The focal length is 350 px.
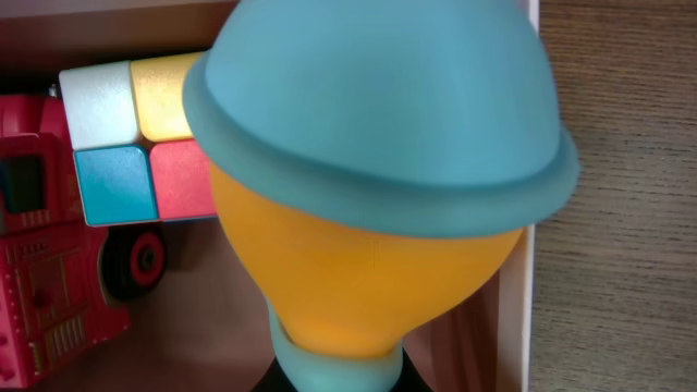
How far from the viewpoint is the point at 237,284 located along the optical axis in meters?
0.167

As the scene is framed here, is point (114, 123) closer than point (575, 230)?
Yes

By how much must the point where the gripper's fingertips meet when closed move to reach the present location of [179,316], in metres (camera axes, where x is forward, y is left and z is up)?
(0.076, 0.081, -0.024)

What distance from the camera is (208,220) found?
0.535 ft

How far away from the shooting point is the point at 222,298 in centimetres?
16.9

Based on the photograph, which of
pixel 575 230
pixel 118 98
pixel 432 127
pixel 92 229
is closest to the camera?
pixel 432 127

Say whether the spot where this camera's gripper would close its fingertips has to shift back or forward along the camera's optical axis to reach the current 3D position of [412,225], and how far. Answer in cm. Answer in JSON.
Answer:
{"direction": "back", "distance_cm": 4.4}

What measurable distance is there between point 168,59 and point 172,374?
14.8cm

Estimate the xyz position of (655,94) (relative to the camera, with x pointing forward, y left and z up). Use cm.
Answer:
(14.5, -12.8, 4.2)

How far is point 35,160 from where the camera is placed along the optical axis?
0.111 meters

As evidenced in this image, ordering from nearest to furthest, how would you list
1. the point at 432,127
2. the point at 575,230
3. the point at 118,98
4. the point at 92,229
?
the point at 432,127, the point at 118,98, the point at 92,229, the point at 575,230

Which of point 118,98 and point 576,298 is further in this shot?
point 576,298

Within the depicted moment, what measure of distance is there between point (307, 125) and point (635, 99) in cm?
16.0

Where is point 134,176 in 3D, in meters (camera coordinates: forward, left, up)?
(0.109, 0.065, 0.006)

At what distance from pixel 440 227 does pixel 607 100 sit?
0.465ft

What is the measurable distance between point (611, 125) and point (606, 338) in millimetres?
96

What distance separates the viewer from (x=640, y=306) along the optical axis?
0.157m

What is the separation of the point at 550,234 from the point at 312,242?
0.458ft

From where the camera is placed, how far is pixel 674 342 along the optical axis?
6.21 inches

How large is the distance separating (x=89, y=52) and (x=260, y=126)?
3.48 inches

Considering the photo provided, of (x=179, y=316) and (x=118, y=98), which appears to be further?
(x=179, y=316)

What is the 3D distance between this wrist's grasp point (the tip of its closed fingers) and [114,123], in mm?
91

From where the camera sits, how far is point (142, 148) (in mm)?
108

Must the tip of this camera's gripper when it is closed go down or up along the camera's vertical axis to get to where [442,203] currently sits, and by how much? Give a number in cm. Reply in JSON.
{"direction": "up", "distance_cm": 3.4}

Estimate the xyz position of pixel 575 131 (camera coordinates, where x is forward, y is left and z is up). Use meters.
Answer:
(0.149, -0.098, 0.027)

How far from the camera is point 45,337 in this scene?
0.368ft

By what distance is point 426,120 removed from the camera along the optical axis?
0.052m
